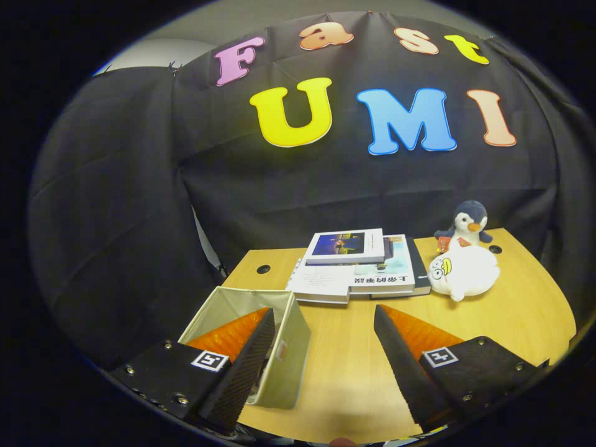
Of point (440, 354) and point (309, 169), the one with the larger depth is point (309, 169).
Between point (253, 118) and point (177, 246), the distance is 77.3 cm.
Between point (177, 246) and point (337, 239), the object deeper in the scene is point (177, 246).
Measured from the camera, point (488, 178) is 54.8 cm away.
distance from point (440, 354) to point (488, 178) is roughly 91.9 cm
